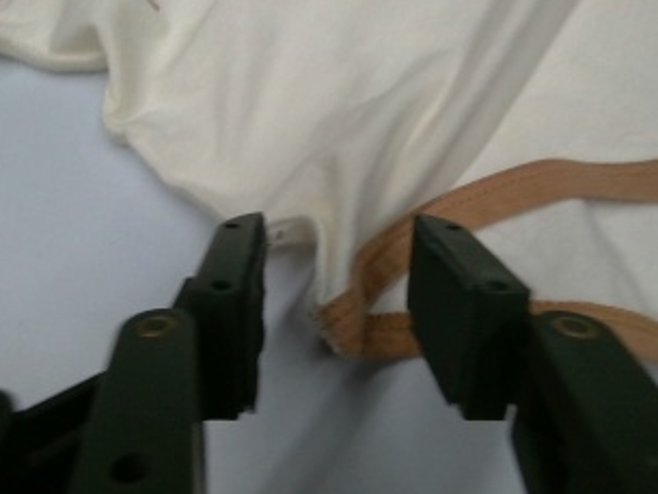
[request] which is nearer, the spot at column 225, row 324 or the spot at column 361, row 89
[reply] the spot at column 225, row 324
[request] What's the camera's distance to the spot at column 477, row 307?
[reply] 74 mm
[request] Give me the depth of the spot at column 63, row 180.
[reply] 133 mm
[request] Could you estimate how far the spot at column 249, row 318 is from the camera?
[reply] 79 mm
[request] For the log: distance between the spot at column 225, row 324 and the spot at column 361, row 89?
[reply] 94 mm
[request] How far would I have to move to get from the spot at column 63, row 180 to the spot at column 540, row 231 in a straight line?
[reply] 134 mm
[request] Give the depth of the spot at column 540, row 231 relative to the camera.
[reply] 125 mm
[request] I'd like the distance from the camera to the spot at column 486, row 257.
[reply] 84 mm
